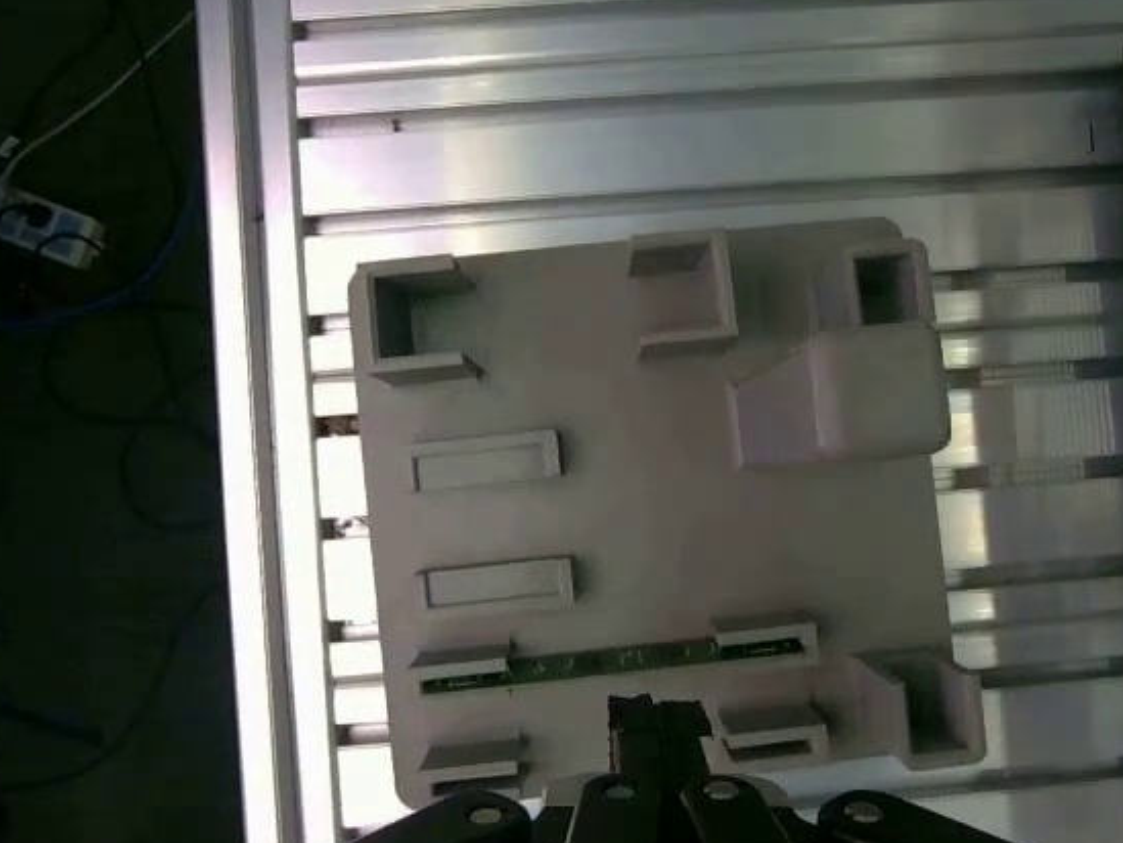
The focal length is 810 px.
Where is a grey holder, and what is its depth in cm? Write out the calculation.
Position in the image: (626, 514)
Edge pixels: (370, 537), (933, 488)
Apparent size = sqrt((933 - 370)^2 + (537 - 488)^2) = 565 px
Actual size ≈ 21.7 cm
Distance from the camera = focal length * actual size / apparent size = 810 * 21.7 / 565 = 31.1 cm
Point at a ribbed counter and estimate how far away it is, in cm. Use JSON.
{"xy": [708, 105], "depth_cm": 32.6}
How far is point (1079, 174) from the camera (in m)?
0.327
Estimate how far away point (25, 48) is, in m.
1.156
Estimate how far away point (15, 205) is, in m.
1.090
